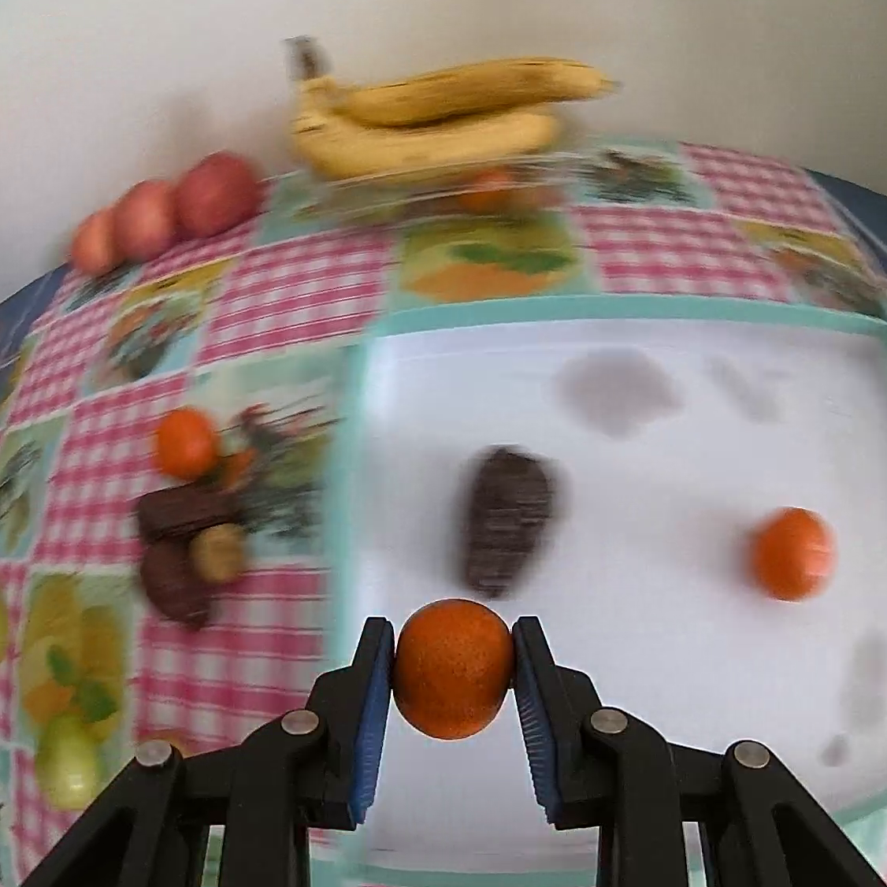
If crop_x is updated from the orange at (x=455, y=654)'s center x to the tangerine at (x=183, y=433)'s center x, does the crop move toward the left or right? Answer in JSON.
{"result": "left"}
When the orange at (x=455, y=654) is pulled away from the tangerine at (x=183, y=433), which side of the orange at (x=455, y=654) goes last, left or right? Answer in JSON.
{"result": "left"}
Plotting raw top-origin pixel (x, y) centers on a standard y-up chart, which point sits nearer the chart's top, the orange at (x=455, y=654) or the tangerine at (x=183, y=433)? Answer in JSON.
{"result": "the orange"}
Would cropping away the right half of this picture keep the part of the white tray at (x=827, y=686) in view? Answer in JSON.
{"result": "no"}
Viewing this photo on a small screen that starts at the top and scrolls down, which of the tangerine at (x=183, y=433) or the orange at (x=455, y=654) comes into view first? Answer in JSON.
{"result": "the tangerine"}
